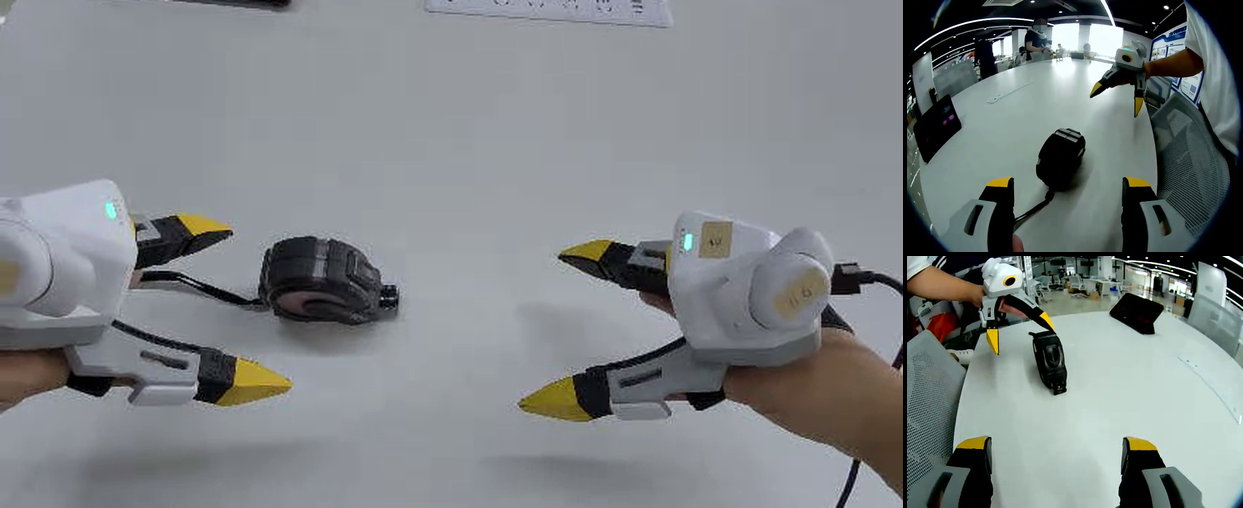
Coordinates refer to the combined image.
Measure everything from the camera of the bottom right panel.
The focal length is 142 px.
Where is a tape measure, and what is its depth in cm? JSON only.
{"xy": [1050, 360], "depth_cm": 22.6}
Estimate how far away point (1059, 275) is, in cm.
452.3
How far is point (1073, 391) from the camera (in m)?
0.247
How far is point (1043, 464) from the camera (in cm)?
14.9
